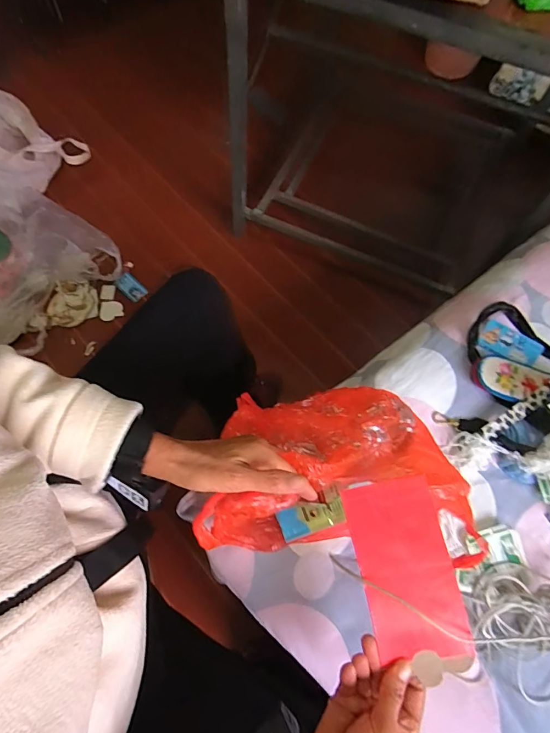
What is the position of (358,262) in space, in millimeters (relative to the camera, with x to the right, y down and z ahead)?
(210, -263, 1066)

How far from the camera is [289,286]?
3.718 feet

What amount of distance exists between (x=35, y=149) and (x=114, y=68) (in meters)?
0.812

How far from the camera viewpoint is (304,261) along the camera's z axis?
3.635 feet

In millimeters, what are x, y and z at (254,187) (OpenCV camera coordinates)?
(-56, -450, 1050)

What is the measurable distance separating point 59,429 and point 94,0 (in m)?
1.528

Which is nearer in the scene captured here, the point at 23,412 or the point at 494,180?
the point at 23,412

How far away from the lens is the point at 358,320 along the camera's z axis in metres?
1.085

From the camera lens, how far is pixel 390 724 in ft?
1.042

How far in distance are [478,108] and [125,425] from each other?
1249mm

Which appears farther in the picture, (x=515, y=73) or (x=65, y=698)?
(x=515, y=73)

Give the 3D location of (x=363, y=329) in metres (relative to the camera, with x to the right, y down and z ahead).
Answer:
(0.227, -0.092, 1.081)

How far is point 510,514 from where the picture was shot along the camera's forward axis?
522 mm

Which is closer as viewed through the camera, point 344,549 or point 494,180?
point 344,549

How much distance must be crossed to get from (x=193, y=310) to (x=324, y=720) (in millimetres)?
496

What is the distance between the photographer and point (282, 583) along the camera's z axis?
0.458m

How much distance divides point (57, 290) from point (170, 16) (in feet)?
3.569

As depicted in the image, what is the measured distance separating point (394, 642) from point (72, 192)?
1.199m

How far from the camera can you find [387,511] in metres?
0.380

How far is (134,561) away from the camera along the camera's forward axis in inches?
14.81

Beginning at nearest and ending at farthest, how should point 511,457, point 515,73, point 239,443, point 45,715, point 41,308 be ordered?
point 45,715 < point 239,443 < point 511,457 < point 41,308 < point 515,73

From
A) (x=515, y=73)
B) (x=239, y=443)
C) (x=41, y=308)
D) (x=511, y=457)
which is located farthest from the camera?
(x=515, y=73)

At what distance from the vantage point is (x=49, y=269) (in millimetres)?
969
